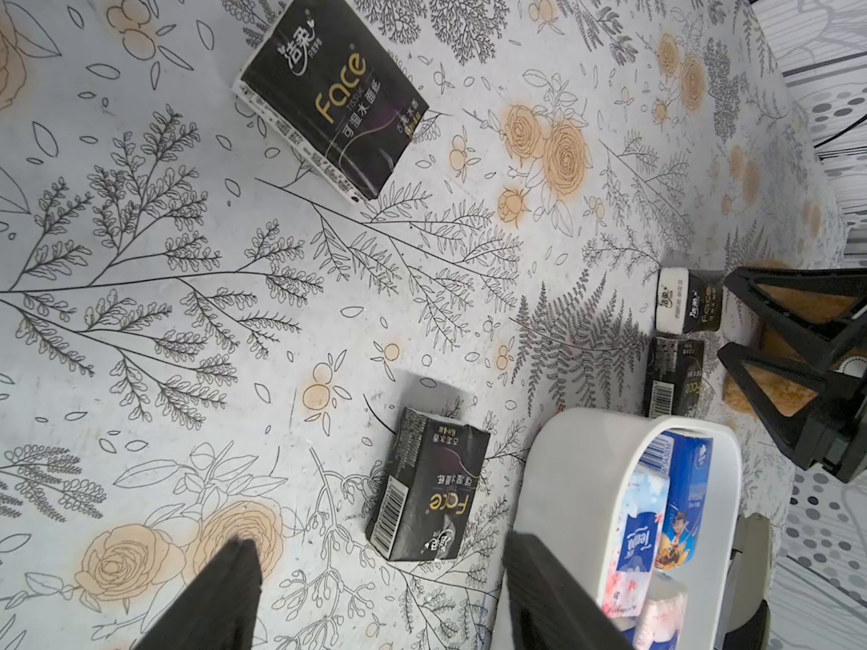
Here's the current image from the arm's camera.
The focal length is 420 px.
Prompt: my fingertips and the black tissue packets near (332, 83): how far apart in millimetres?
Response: 142 millimetres.

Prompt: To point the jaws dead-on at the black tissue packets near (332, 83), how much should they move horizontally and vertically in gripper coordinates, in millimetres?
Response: Left by 15 millimetres, up by 89 millimetres.

